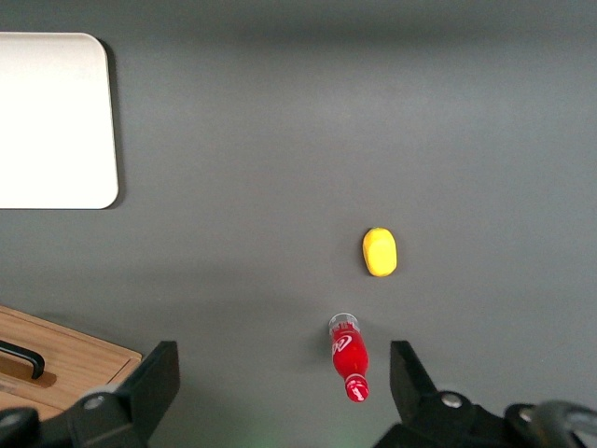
[INFO] the spot at x=10, y=102 depth from viewpoint: 560 millimetres
[INFO] deeper object, the spot at x=150, y=72 vs the spot at x=291, y=367: the spot at x=291, y=367
[INFO] dist the spot at x=10, y=102 to the spot at x=485, y=181: 771 millimetres
[INFO] the spot at x=291, y=367 to the spot at x=237, y=258 dist: 223 millimetres
[INFO] the spot at x=521, y=427–the spot at x=159, y=130 distance: 596 millimetres
[INFO] depth at the spot at x=159, y=130: 571 millimetres
[INFO] estimated depth of the spot at x=485, y=181: 590 millimetres
